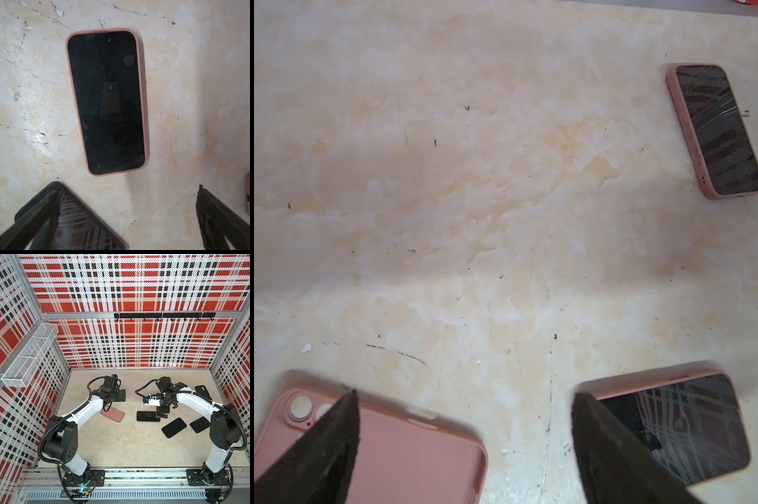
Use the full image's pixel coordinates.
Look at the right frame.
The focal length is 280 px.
the pink phone case located at (624, 387) horizontal offset from tool tip (cm; count left as positive): -13.6
the pink phone case located at (624, 387) forward distance from tips along the approach axis (cm): 10.2
